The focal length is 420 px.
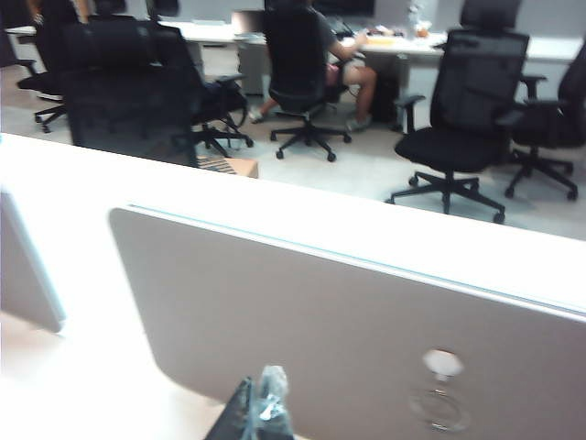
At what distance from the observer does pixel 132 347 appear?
0.762 m

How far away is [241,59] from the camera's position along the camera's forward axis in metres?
3.685

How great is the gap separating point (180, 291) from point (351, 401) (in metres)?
0.250

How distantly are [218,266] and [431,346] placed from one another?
0.242 m

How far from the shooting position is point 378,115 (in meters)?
3.770

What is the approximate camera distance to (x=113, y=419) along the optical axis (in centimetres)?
64.4

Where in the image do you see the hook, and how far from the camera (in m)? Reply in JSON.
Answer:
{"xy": [444, 364], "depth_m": 0.409}

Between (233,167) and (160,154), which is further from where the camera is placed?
(233,167)

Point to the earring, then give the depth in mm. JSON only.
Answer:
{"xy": [439, 407], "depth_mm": 448}

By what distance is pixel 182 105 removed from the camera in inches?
58.42

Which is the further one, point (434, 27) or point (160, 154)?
point (434, 27)

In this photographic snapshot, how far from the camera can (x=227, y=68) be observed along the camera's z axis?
3794mm

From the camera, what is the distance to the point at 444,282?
0.366 m

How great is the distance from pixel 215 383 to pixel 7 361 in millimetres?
415

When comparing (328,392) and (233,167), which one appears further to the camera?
(233,167)

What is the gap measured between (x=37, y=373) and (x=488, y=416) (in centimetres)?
70.8

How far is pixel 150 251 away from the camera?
20.21 inches

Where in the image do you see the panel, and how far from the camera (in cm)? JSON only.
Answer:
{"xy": [302, 331], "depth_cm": 47.2}

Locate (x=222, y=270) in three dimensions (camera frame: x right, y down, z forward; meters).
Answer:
(-0.086, 0.060, 0.477)

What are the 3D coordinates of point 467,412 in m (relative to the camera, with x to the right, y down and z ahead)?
(0.176, 0.201, 0.435)
